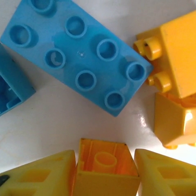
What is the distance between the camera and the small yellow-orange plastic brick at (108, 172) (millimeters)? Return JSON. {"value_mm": 80}
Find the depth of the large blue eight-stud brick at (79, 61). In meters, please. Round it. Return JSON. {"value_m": 0.07}
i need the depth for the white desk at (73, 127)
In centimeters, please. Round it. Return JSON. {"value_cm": 10}
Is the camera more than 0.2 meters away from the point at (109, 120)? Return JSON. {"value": false}
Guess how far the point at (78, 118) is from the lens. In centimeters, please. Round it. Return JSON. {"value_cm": 10}
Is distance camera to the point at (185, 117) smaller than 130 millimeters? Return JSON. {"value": true}
